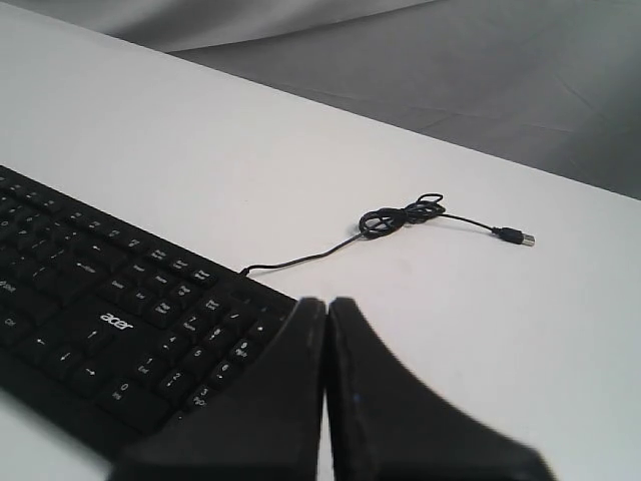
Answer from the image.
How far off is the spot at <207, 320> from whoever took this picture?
About 31.8 centimeters
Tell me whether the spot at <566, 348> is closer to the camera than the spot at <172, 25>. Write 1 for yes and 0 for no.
1
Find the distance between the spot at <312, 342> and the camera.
About 9.2 centimeters
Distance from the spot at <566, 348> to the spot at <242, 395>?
About 37.2 centimeters
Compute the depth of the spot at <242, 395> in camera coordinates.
About 7.3 centimeters
